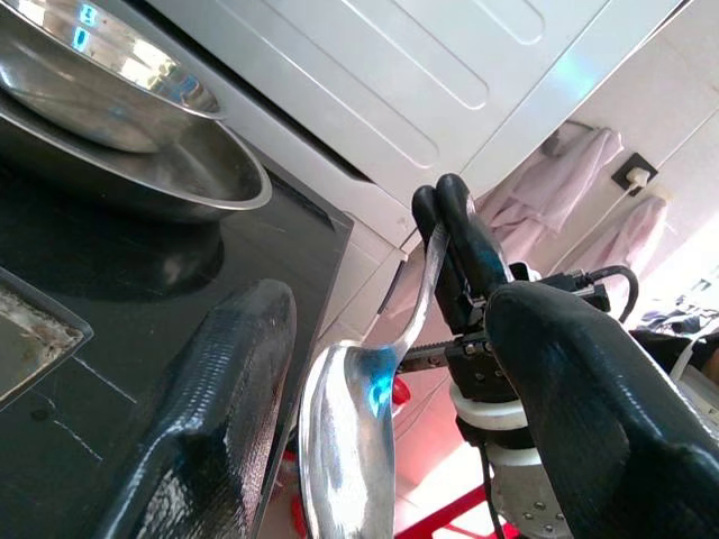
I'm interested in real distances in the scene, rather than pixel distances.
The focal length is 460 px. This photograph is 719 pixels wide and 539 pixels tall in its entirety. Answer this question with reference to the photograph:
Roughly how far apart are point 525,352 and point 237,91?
19.92 inches

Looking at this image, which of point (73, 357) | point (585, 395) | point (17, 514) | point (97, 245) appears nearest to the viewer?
point (585, 395)

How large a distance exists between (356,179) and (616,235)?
2.981 feet

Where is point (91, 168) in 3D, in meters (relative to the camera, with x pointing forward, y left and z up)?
(0.177, 0.109, 0.042)

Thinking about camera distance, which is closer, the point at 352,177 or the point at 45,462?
the point at 45,462

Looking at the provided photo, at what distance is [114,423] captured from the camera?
14.9cm

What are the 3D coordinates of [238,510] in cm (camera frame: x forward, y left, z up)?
(6.8, 1.9, -3.6)

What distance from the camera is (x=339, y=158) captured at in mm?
546

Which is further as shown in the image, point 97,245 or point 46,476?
point 97,245

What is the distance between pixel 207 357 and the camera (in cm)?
6.3

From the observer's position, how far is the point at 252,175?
0.976 ft

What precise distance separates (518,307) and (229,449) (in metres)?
0.058

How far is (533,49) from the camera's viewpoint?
1.543 feet

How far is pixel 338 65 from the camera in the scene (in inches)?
19.49

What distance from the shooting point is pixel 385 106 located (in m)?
0.511

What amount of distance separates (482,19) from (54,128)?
16.83 inches

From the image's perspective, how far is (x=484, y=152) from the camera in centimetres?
51.6

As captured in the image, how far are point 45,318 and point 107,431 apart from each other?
5.4 cm

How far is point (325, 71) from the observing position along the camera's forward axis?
19.59 inches

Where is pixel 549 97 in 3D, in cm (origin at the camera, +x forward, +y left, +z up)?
(48.0, -20.6, 19.4)

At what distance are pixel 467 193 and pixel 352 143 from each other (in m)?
0.346

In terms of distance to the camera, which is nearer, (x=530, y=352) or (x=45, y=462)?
(x=530, y=352)

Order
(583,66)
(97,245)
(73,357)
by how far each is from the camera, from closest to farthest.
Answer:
1. (73,357)
2. (97,245)
3. (583,66)
